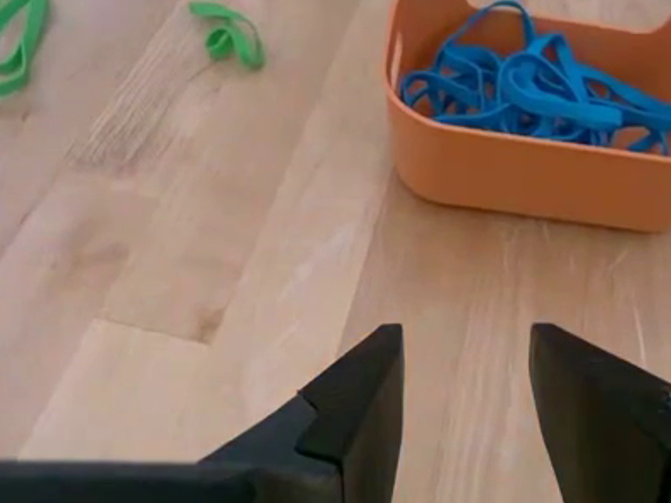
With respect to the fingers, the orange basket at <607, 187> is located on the right.
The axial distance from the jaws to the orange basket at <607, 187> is 115 mm.
